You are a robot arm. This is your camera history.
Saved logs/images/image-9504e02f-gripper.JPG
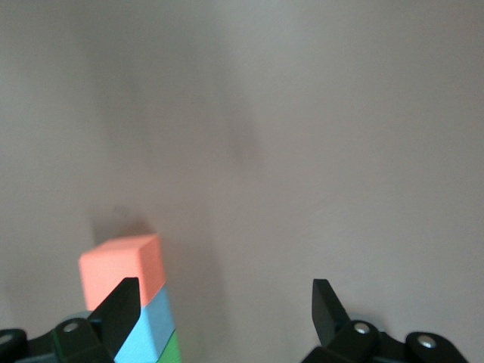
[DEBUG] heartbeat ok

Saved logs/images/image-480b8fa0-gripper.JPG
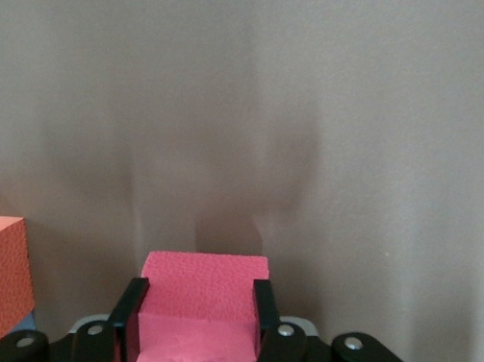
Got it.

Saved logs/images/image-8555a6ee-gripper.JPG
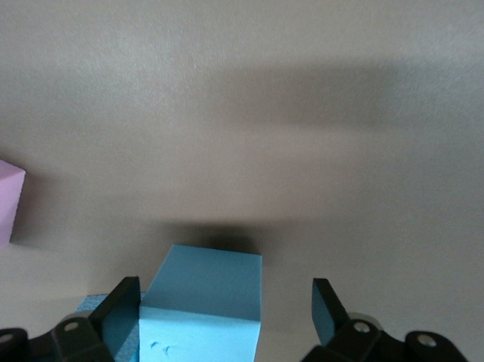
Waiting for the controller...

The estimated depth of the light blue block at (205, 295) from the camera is 6.0 in.
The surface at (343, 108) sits 6.3 in from the camera.
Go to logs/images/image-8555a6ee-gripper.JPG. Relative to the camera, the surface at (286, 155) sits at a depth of 6.7 in.
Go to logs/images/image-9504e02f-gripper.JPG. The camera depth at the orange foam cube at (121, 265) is 11.3 in.
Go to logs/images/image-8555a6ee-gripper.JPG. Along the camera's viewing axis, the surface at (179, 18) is 6.0 in out.
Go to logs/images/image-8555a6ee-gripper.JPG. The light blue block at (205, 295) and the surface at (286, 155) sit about 3.5 in from each other.
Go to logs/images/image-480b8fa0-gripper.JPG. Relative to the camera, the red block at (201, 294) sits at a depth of 6.0 in.
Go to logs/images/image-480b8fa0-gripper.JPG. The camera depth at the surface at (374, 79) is 7.1 in.
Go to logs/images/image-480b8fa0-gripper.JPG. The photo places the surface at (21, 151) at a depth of 8.0 in.
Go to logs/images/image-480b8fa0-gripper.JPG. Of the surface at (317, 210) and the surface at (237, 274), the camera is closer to the surface at (237, 274).
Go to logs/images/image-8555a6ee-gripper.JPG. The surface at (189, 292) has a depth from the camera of 6.0 in.
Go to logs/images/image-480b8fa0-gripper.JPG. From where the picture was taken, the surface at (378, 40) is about 6.9 in away.
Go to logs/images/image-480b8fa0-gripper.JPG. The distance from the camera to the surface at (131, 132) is 7.7 in.
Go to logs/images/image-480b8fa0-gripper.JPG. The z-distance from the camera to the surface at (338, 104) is 7.3 in.
